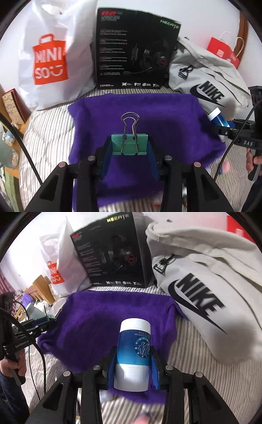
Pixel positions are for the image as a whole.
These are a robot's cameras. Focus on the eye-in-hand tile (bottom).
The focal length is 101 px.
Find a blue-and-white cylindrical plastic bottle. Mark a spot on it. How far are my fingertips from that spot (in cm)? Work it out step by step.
Where the fingertips would meet: pixel (133, 350), depth ≈ 12.9 cm
Blue-and-white cylindrical plastic bottle: pixel (133, 352), depth ≈ 9.4 cm
Ahead = object depth - fingertip depth = 9.4 - 12.9 = -3.5 cm
Right of the fingertips ≈ -0.1 cm
Down from the fingertips ≈ -0.8 cm
Straight-line distance = sqrt(ahead^2 + right^2 + down^2) = sqrt((-3.5)^2 + (-0.1)^2 + (-0.8)^2) = 3.6 cm
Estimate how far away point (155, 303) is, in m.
0.22
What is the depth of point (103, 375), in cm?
6.9
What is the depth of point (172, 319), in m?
0.18
